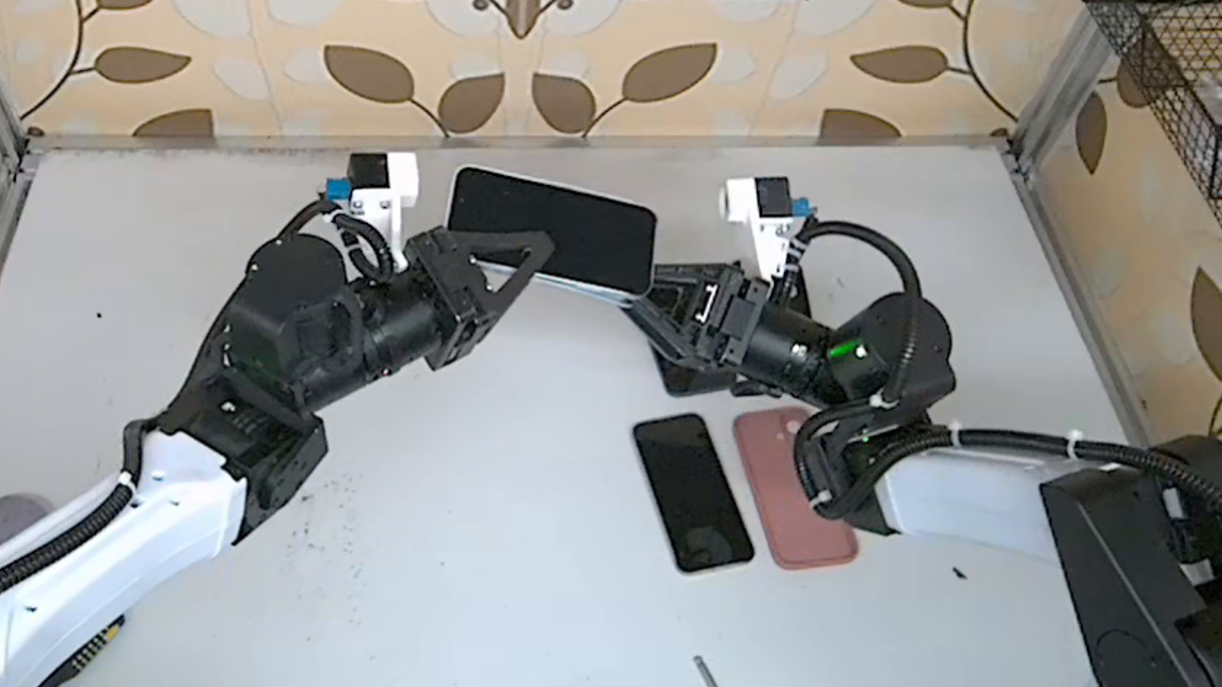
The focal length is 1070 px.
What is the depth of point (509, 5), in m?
1.12
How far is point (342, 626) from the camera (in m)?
0.89
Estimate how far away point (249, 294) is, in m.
0.59
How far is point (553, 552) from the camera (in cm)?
92.3
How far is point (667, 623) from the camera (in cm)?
89.5
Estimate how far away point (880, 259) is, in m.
0.70
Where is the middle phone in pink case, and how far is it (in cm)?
(701, 523), 93.3 cm
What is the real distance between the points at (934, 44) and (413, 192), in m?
0.72
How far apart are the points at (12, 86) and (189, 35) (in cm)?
23.1
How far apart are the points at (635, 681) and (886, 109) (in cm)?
72.2
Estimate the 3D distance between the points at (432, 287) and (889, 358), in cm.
28.5
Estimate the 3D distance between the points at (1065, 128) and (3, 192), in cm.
121.6
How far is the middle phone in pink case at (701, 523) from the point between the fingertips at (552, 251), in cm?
34.5
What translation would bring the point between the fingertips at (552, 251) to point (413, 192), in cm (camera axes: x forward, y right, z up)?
-1.1, -9.4, 3.9
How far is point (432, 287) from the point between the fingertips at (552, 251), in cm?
10.7
